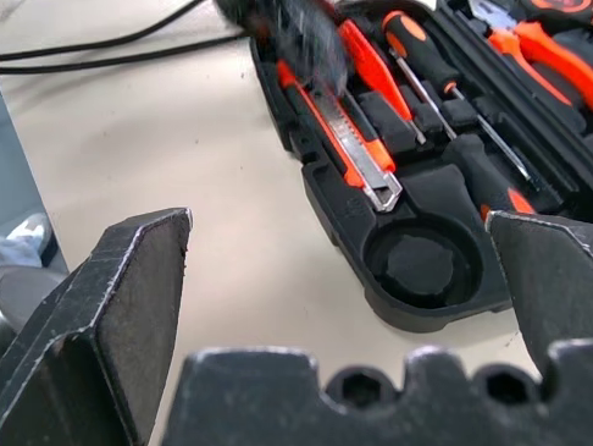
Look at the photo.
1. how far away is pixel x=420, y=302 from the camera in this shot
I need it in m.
0.223 meters
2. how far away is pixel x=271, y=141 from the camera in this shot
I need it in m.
0.300 meters
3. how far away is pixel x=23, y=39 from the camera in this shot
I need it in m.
0.373 meters
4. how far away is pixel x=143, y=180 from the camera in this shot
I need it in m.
0.287 meters
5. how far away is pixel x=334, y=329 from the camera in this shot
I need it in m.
0.225 meters
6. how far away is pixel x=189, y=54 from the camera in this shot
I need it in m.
0.356 meters
